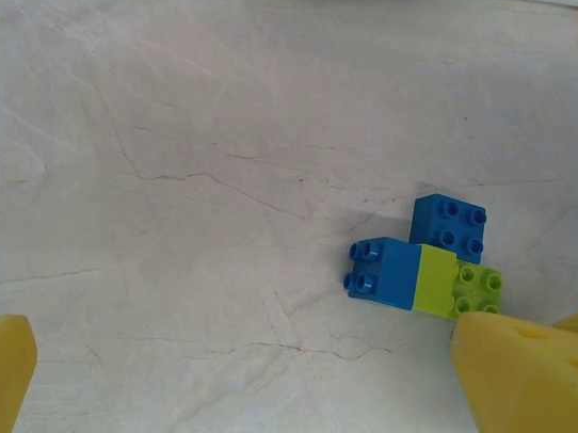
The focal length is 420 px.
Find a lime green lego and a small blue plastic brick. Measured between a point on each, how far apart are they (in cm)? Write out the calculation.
Lime green lego: pixel (452, 288), depth ≈ 21.4 cm
Small blue plastic brick: pixel (445, 222), depth ≈ 22.3 cm
Offset in the image plane ≈ 3.3 cm
Depth offset = 22.3 − 21.4 = 0.9 cm
Distance = √(offset in the image plane² + depth offset²) = √(3.3² + 0.9²) = 3.4 cm
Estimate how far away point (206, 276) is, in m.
0.215
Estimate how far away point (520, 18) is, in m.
0.285
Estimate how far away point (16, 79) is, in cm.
22.0
